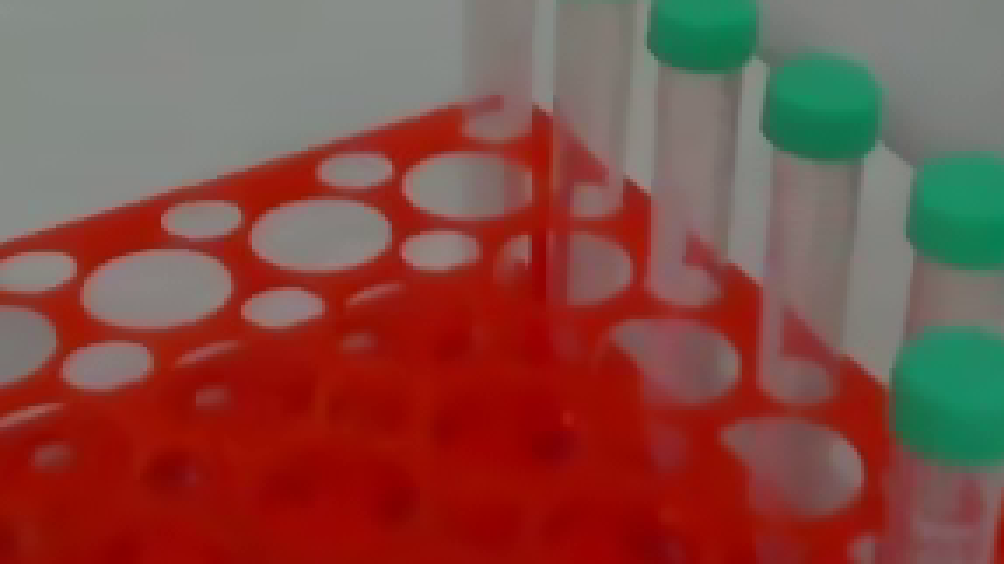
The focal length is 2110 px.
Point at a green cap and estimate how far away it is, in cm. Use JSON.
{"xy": [960, 404], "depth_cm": 29.6}
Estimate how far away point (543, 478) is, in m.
0.383
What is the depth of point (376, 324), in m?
0.425
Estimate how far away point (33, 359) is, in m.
0.473
